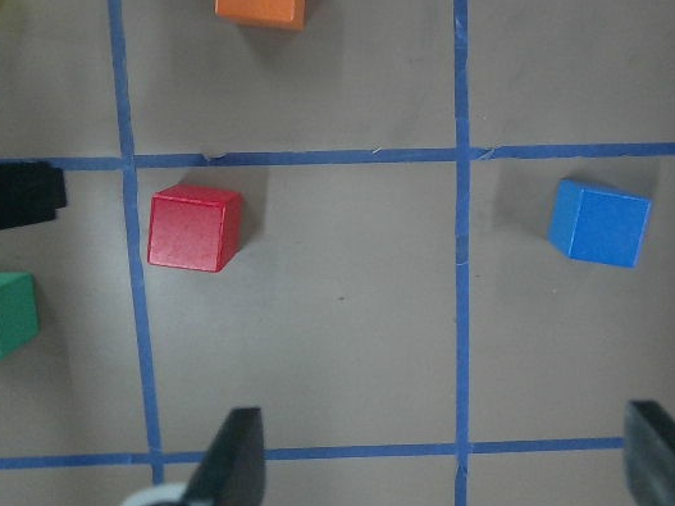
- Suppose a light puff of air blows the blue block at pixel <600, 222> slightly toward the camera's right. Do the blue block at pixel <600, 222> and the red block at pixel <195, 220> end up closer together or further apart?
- Further apart.
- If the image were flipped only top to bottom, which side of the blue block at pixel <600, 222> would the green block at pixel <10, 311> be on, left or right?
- Left.
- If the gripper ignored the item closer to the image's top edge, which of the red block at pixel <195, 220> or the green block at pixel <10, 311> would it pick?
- The green block.
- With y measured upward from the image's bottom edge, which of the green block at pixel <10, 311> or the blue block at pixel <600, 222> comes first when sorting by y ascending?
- The green block.
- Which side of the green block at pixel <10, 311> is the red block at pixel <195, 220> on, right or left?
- Right.
